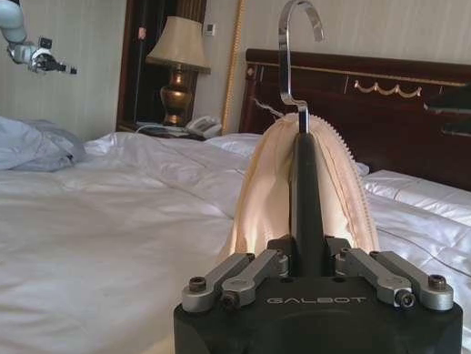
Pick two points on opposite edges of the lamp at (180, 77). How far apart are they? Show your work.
True size ≈ 65.2 cm
Opposite edges: (169, 16), (187, 112)
Size in the image = √((187 − 169)² + (112 − 16)²) = 98 px
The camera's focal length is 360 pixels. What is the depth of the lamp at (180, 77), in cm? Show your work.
Depth = focal length × true size / size in the image = 360 × 65.2 / 98 = 239.5 cm
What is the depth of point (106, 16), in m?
3.25
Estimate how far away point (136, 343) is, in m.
0.46
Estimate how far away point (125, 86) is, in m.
3.45
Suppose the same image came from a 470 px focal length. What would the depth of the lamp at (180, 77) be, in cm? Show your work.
Depth = focal length × true size / size in the image = 470 × 65.2 / 98 = 312.7 cm
